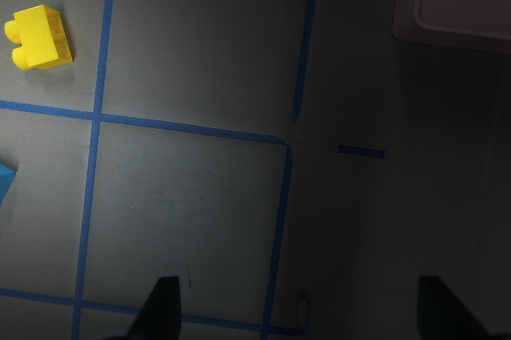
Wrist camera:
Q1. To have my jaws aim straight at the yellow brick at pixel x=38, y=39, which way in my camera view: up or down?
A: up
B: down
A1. A

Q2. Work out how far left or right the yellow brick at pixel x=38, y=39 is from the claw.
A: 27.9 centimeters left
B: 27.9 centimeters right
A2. A

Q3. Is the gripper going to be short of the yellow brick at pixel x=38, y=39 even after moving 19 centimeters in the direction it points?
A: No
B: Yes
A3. B

